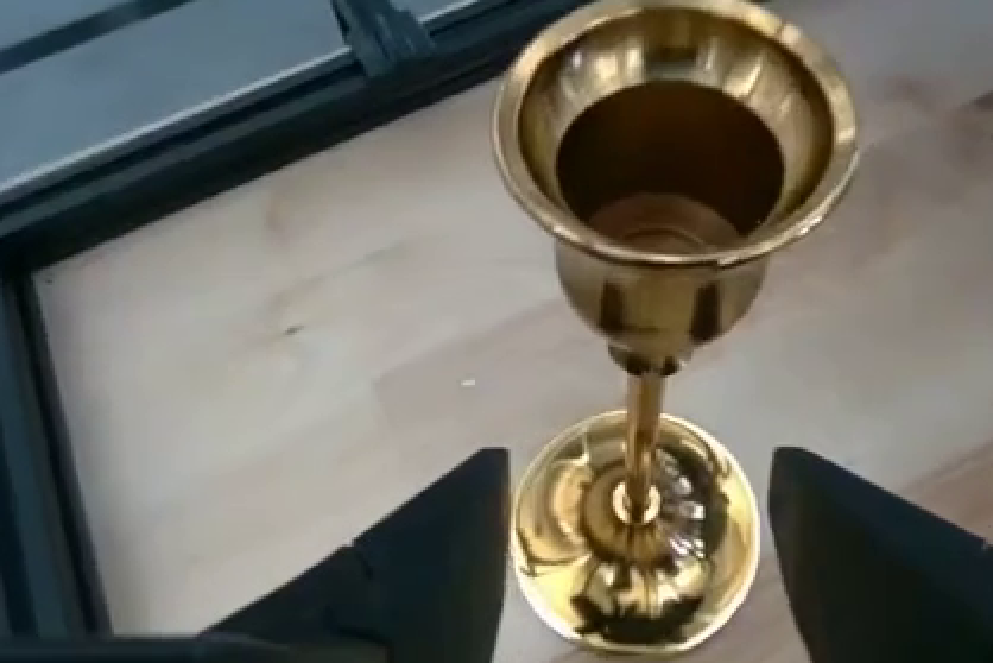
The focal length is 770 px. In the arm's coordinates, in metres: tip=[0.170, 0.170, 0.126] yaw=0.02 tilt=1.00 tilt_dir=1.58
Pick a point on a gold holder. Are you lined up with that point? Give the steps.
Gold holder: at (673, 100)
Spot straight below the gripper: (647, 490)
Error right in the image: about -0.001 m
Error up in the image: about 0.023 m
Image right, in the arm's axes = (cos(yaw), sin(yaw)) = (cos(0.02), sin(0.02)) = (1.000, 0.020)
Image up, in the arm's axes = (-sin(yaw), cos(yaw)) = (-0.020, 1.000)
Move = error right * image right + error up * image up = -0.001 * (1.000, 0.020) + 0.023 * (-0.020, 1.000) = (-0.001, 0.023) m
New position = tip + move = (0.170, 0.170) + (-0.001, 0.023) = (0.169, 0.193) m
Length of the move = sqrt((-0.001)^2 + 0.023^2) = 0.023 m
Lined up (within 0.02 m)? 0.023 >= 0.02, so no
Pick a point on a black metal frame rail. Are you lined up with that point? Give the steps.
Black metal frame rail: at (409, 62)
Spot straight below the gripper: (647, 490)
Error right in the image: about -0.072 m
Error up in the image: about 0.206 m
Image right, in the arm's axes = (cos(yaw), sin(yaw)) = (cos(0.02), sin(0.02)) = (1.000, 0.020)
Image up, in the arm's axes = (-sin(yaw), cos(yaw)) = (-0.020, 1.000)
Move = error right * image right + error up * image up = -0.072 * (1.000, 0.020) + 0.206 * (-0.020, 1.000) = (-0.076, 0.205) m
New position = tip + move = (0.170, 0.170) + (-0.076, 0.205) = (0.094, 0.375) m
Length of the move = sqrt((-0.076)^2 + 0.205^2) = 0.219 m
Lined up (within 0.02 m)? 0.219 >= 0.02, so no
